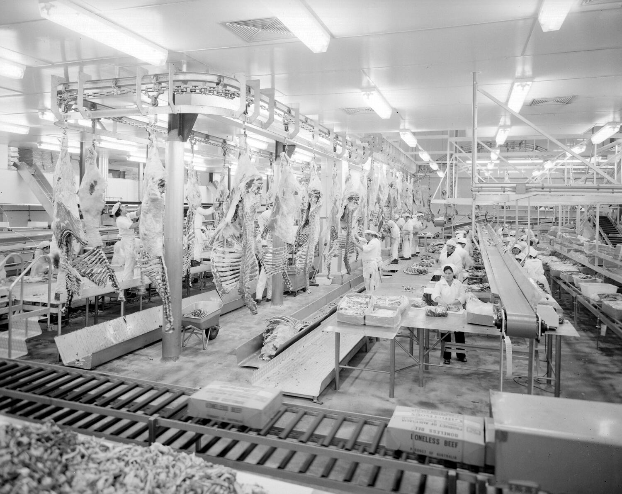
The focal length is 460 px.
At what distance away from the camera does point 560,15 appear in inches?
156

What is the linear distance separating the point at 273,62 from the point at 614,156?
7.48 m

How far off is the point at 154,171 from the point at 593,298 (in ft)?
25.9

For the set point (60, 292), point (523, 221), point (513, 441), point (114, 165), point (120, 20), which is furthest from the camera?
point (523, 221)

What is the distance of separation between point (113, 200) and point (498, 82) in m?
12.0

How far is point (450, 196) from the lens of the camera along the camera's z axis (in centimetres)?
1628

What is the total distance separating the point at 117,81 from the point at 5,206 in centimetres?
1024

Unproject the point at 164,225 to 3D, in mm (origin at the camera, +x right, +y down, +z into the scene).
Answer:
(-2138, -315, 6738)

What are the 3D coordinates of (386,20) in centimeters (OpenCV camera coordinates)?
(76, -227, 462)

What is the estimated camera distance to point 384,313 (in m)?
6.14

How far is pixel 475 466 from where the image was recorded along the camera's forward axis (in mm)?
2242

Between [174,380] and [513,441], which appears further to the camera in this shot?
[174,380]

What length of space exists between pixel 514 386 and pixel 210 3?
6.10 meters

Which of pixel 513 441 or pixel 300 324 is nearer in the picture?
pixel 513 441

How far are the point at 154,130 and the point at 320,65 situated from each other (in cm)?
231

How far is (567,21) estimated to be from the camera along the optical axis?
456 cm

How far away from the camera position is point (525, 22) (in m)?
4.60

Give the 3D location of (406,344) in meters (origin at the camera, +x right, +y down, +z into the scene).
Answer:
(1.83, 1.87, 8.83)

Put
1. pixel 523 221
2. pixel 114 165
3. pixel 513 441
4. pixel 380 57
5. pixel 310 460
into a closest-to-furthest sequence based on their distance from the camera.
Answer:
pixel 513 441 → pixel 310 460 → pixel 380 57 → pixel 114 165 → pixel 523 221

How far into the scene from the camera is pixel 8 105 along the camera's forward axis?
8266 mm

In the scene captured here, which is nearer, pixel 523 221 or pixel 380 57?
pixel 380 57

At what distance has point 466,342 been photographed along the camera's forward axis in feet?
28.5

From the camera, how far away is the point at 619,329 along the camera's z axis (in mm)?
6922
